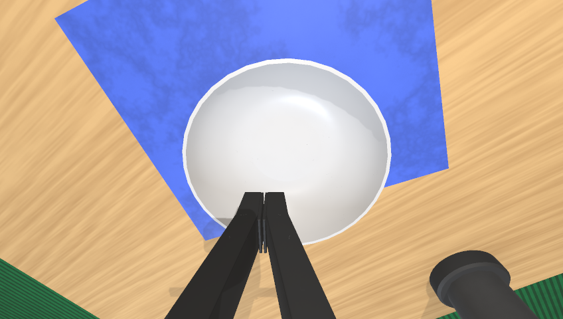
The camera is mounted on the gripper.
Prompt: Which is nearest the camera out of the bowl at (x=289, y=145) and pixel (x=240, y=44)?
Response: pixel (x=240, y=44)

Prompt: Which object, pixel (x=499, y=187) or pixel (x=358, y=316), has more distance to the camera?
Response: pixel (x=358, y=316)

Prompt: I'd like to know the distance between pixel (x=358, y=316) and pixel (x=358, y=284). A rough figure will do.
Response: 8 cm

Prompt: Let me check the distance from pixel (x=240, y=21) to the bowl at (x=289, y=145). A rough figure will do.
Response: 12 cm

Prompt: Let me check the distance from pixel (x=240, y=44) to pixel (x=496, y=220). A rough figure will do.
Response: 36 cm

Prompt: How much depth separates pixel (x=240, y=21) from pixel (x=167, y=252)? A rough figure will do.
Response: 12 cm

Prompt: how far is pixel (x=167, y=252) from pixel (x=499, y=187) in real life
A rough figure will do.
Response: 41 cm

